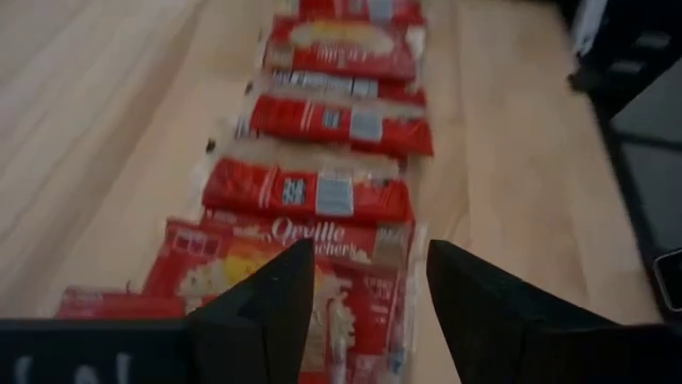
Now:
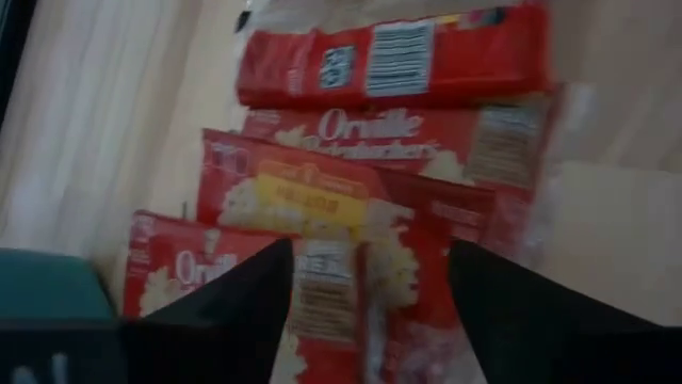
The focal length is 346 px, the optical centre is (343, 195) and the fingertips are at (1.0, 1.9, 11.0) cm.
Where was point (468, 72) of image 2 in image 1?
[373, 207]
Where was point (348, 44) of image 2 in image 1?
[301, 179]
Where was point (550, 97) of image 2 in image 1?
[410, 226]
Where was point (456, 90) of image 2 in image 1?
[367, 216]
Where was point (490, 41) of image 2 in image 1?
[383, 194]
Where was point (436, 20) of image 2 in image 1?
[353, 177]
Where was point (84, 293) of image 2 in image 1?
out of view
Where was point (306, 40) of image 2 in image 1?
[271, 171]
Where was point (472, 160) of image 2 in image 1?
[375, 257]
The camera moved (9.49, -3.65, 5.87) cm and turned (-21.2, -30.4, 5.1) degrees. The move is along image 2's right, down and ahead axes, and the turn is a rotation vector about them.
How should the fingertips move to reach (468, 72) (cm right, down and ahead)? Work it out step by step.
In image 1: (373, 207)
Lens distortion: small
Without the rotation = (373, 207) rotated by (21.2, 30.4, -5.1) degrees = (596, 44)
Shift in x = 596 - 468 = 128 px
Pixels from centre = 596 - 343 = 253 px
Depth = (focal length * move right - pixels from centre * move ahead) / shift = (346 * 9.49 - 253 * 5.87) / 128 = (3283.54 - 1485.11) / 128 = 1798.43 / 128 = 14.1 cm
Right of the camera = (x - centre x) * depth / focal length = (468 - 343) * 14.1 / 346 = 5.1 cm
Down from the camera = (y - centre y) * depth / focal length = (72 - 195) * 14.1 / 346 = -5.0 cm
Offset = (right, down, depth) - fingertips = (5.1, -5.0, 14.1) - (1.0, 1.9, 11.0) = (4.1, -6.9, 3.1) cm
Between the fingers? no
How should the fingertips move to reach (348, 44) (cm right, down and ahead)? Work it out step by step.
In image 1: (301, 179)
Lens distortion: small
Without the rotation = (301, 179) rotated by (21.2, 30.4, -5.1) degrees = (492, 27)
Shift in x = 492 - 348 = 144 px
Pixels from centre = 492 - 343 = 149 px
Depth = (focal length * move right - pixels from centre * move ahead) / shift = (346 * 9.49 - 149 * 5.87) / 144 = (3283.54 - 874.63) / 144 = 2408.91 / 144 = 16.7 cm
Right of the camera = (x - centre x) * depth / focal length = (348 - 343) * 16.7 / 346 = 0.2 cm
Down from the camera = (y - centre y) * depth / focal length = (44 - 195) * 16.7 / 346 = -7.3 cm
Offset = (right, down, depth) - fingertips = (0.2, -7.3, 16.7) - (1.0, 1.9, 11.0) = (-0.8, -9.2, 5.7) cm
Between the fingers? no
